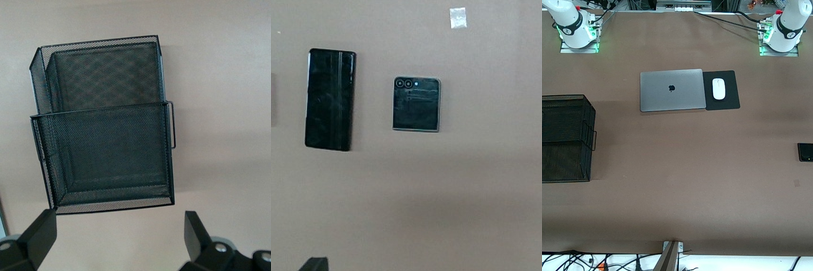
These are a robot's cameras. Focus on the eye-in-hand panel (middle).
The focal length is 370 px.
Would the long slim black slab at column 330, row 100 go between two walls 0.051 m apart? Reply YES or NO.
NO.
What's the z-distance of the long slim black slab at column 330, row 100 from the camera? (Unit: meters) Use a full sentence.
Relative to the camera, the long slim black slab at column 330, row 100 sits at a depth of 0.573 m.
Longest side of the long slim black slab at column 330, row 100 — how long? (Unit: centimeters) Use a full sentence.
Taking its longest dimension, the long slim black slab at column 330, row 100 measures about 15.5 cm.
